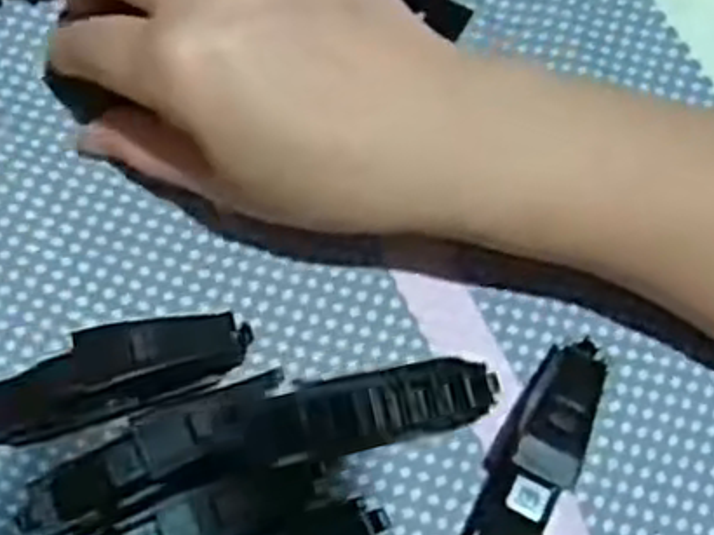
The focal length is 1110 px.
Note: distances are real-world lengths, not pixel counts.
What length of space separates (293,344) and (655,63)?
0.15 m

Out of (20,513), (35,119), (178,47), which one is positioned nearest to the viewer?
(178,47)

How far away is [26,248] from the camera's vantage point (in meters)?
0.33

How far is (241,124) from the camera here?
0.900 ft

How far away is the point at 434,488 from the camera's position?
0.31 metres

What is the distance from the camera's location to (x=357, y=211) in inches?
11.18

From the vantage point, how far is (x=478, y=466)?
1.034 feet

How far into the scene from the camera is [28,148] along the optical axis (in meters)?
0.34

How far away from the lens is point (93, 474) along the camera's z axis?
0.31 m

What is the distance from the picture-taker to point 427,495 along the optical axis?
31.3cm

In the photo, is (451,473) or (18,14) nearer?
(451,473)

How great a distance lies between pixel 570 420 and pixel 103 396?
127 mm

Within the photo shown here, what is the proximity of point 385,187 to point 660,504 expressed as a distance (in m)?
0.12

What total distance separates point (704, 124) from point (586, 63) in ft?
0.23

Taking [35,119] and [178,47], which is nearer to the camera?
[178,47]

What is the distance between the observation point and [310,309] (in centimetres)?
32.6

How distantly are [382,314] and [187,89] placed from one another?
0.09 metres

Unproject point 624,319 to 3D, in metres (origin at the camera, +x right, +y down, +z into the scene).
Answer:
(0.080, 0.016, 0.334)

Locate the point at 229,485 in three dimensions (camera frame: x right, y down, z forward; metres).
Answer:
(-0.035, 0.059, 0.304)

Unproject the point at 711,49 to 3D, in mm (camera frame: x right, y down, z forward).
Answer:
(117, -72, 362)

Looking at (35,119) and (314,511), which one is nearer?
(314,511)

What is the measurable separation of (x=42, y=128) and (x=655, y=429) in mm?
204

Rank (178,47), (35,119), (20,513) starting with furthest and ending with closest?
1. (35,119)
2. (20,513)
3. (178,47)
